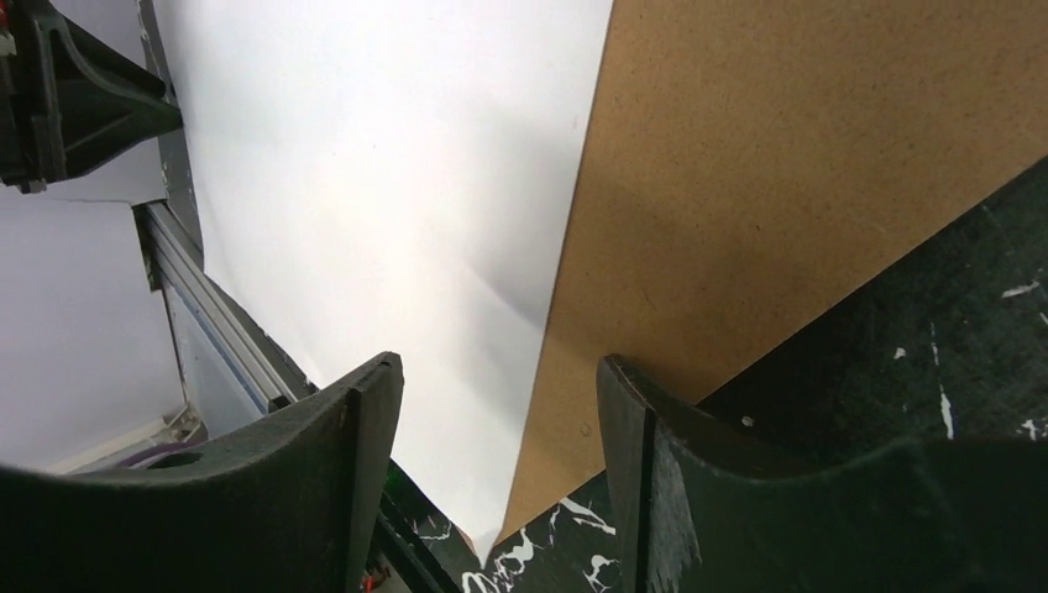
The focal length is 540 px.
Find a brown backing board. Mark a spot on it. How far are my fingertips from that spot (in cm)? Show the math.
Where the fingertips would meet: pixel (496, 365), depth ≈ 14.9 cm
Brown backing board: pixel (810, 124), depth ≈ 10.3 cm
Ahead = object depth − fingertip depth = 10.3 − 14.9 = -4.6 cm
Right of the fingertips ≈ 6.3 cm
Down from the fingertips ≈ -5.2 cm
Distance = √(ahead² + right² + down²) = √((-4.6)² + 6.3² + (-5.2)²) = 9.4 cm
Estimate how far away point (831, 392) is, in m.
0.12
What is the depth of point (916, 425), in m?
0.11
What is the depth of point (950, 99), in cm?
8.8
